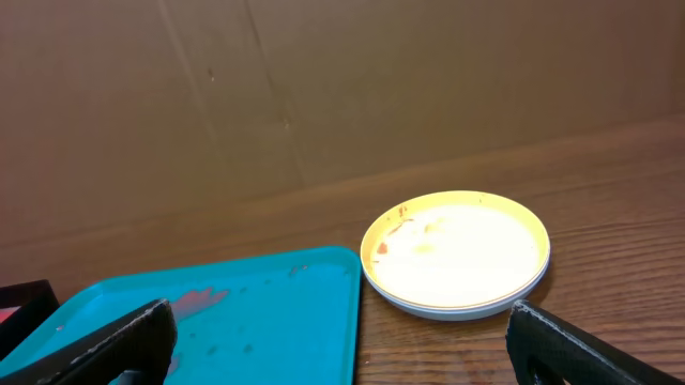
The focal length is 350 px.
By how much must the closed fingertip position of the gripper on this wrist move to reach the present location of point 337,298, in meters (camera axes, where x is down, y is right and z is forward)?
(0.077, -0.002, 0.265)

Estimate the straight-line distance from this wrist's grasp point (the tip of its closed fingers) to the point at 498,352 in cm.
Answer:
22.9

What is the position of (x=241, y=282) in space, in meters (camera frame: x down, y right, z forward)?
(0.113, -0.120, 0.425)

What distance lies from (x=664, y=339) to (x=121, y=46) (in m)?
0.77

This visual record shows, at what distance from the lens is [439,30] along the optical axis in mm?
517

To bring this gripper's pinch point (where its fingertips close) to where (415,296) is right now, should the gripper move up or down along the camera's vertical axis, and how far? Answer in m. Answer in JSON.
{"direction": "down", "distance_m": 0.065}

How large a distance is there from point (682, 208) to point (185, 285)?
1.878 feet

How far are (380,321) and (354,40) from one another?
1.365 ft

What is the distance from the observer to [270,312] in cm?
36.5

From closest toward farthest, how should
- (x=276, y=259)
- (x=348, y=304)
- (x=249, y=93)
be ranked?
(x=348, y=304)
(x=276, y=259)
(x=249, y=93)

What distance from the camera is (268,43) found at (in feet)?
1.81

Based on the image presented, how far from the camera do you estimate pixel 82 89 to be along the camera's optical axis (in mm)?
619

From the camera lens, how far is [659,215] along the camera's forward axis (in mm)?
352

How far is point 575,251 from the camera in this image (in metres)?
0.34

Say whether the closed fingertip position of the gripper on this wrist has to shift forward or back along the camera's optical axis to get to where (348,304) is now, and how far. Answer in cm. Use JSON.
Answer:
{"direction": "forward", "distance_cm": 25.3}

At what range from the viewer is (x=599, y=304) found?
279 millimetres

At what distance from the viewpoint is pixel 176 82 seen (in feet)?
1.96

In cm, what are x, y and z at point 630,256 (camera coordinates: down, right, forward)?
(6.0, 26.7, 31.5)

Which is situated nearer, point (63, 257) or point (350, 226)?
point (350, 226)

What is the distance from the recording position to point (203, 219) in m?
0.64

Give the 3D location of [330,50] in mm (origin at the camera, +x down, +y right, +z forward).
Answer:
(-222, -15, 548)

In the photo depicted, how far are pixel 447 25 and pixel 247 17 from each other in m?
0.31

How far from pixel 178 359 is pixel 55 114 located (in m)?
0.58

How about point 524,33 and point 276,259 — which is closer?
point 276,259

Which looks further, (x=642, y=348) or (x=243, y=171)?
(x=243, y=171)

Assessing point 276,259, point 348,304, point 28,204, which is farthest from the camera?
point 28,204

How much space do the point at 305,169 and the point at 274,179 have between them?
6.4cm
